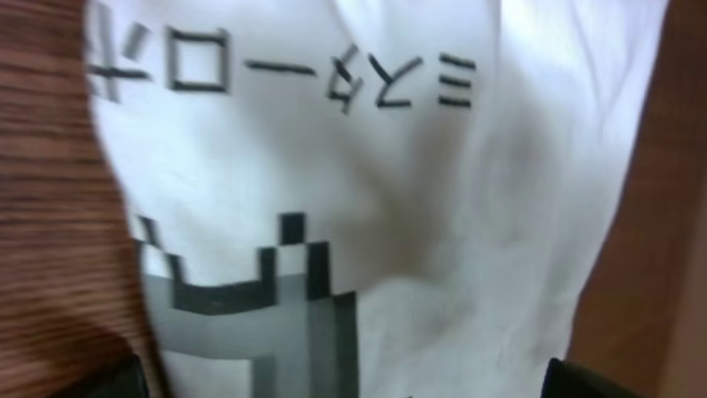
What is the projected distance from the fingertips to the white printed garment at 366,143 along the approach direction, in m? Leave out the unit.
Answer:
0.026
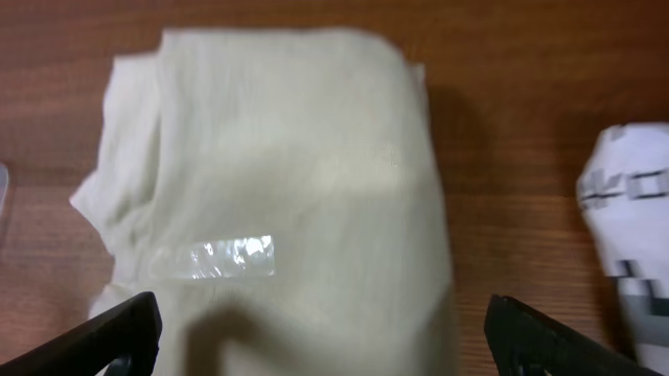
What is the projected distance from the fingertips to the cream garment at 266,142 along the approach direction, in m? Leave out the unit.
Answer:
0.039
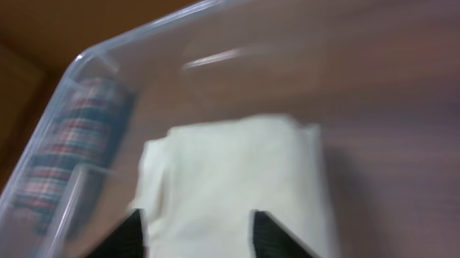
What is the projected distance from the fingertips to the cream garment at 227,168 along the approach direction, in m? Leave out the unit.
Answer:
0.070
